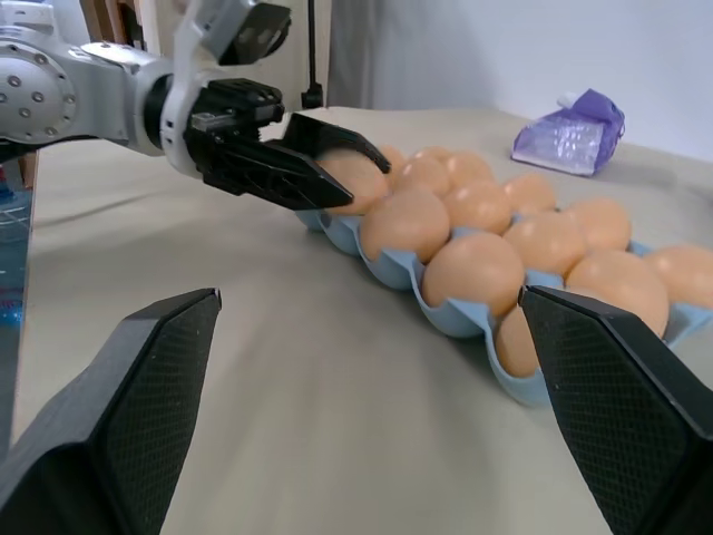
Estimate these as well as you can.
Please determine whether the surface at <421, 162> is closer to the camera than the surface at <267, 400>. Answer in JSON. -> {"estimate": false}
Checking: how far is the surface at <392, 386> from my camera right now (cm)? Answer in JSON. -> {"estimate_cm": 19.0}
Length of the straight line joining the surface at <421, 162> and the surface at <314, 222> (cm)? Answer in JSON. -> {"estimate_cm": 8.5}
